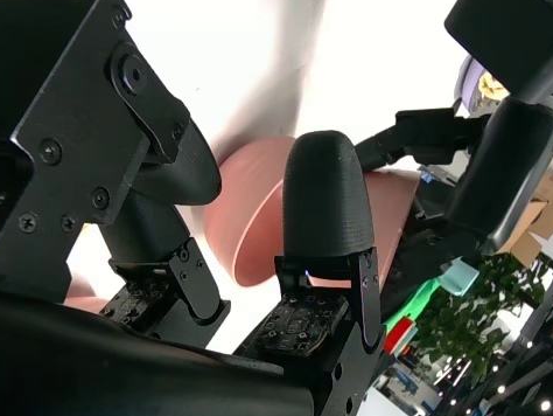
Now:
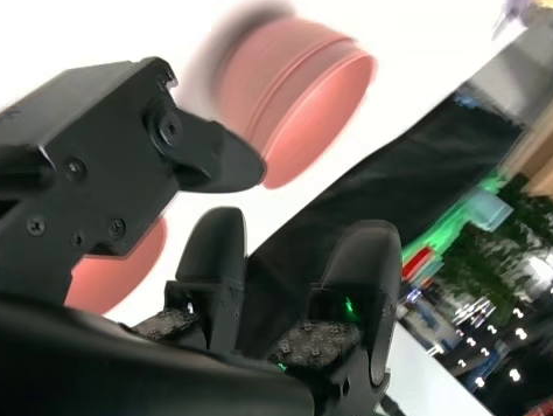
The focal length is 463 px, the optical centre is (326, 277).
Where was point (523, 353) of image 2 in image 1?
[504, 407]
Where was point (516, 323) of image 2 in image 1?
[492, 376]
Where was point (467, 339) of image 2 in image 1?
[447, 398]
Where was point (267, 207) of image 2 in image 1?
[251, 301]
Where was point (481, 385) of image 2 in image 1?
out of view
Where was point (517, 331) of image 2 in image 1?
[495, 385]
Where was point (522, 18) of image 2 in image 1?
[468, 106]
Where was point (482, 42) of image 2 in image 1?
hidden
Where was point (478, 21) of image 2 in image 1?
hidden
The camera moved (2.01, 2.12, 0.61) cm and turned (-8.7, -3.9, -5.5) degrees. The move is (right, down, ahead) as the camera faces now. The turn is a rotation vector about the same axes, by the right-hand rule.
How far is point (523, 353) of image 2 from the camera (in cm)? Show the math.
Match in image 1: (504, 407)
Lens distortion: small
Corrected for the turn = (504, 407) rotated by (8.7, 3.9, 5.5) degrees = (524, 354)
Parallax in x = 524 - 523 = 1 px, too small to triangulate
Depth by eye ≈ 486.4 cm
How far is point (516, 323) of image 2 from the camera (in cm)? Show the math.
Match in image 1: (492, 376)
Lens distortion: small
Corrected for the turn = (492, 376) rotated by (8.7, 3.9, 5.5) degrees = (517, 323)
Parallax in x = 517 - 516 = 1 px, too small to triangulate
Depth by eye ≈ 483.7 cm
